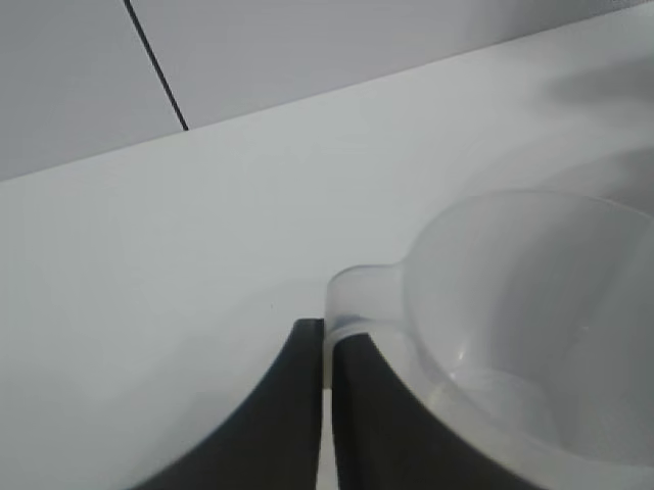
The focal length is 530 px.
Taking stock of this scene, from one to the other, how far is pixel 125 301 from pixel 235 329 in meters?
0.068

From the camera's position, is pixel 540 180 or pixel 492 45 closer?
pixel 540 180

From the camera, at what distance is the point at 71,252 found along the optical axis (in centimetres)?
31.3

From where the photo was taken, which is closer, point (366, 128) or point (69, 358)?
point (69, 358)

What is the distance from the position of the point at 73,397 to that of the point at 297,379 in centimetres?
18.9

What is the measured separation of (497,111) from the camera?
342mm

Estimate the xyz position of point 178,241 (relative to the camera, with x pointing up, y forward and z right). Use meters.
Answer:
(-0.005, 0.304, -0.089)

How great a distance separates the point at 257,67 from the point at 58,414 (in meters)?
0.251

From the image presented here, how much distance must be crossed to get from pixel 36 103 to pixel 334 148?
200mm

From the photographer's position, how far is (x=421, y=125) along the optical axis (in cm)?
34.7

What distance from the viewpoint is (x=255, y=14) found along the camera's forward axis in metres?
0.349

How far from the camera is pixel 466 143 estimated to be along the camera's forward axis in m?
0.322

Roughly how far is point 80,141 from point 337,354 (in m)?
0.344

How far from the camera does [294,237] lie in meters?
0.289

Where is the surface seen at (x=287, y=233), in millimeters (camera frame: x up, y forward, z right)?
(-1, 292, -26)

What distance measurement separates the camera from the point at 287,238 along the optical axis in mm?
289

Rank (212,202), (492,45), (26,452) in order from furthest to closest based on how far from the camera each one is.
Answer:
(492,45), (212,202), (26,452)

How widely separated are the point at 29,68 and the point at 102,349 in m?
0.197

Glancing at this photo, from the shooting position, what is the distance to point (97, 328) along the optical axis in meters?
0.265

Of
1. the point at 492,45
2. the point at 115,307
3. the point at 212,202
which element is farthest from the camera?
the point at 492,45

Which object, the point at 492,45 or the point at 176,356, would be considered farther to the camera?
the point at 492,45

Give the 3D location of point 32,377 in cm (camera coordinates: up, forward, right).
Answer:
(-6.8, 25.0, -14.1)

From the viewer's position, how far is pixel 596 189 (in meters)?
0.273
